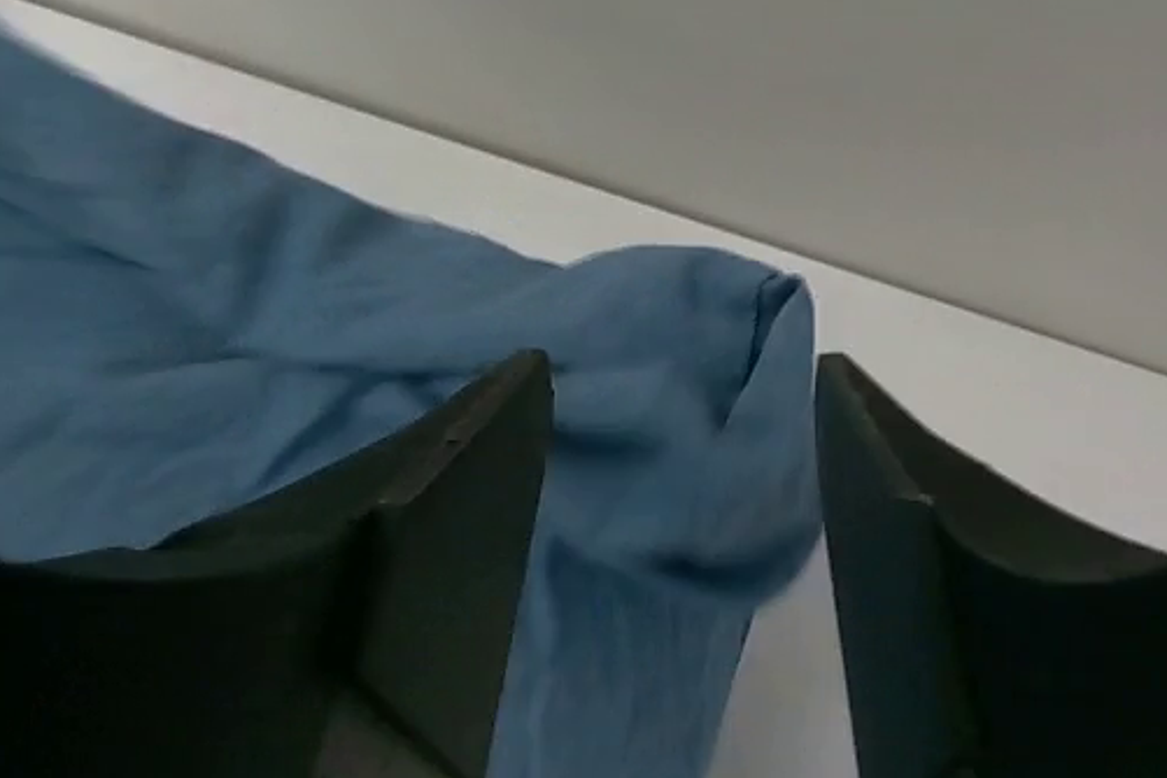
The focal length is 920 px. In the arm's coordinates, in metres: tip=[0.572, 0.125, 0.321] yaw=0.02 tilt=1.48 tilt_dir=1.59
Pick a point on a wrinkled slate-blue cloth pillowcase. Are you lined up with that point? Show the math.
Wrinkled slate-blue cloth pillowcase: at (189, 324)
Where the gripper would land if it went straight down: (711, 660)
Offset right in the picture ≈ -0.242 m
Offset up in the picture ≈ 0.142 m
Picture right, in the arm's axes = (cos(yaw), sin(yaw)) = (cos(0.02), sin(0.02)) = (1.000, 0.020)
Picture up, in the arm's axes = (-sin(yaw), cos(yaw)) = (-0.020, 1.000)
Move = offset right × picture right + offset up × picture up = -0.242 × (1.000, 0.020) + 0.142 × (-0.020, 1.000) = (-0.245, 0.137) m
Goal = tip + move = (0.572, 0.125) + (-0.245, 0.137) = (0.327, 0.262) m
Length of the move = √((-0.245)² + 0.137²) = 0.281 m
Lined up (within 0.02 m)? 0.281 ≥ 0.02, so no
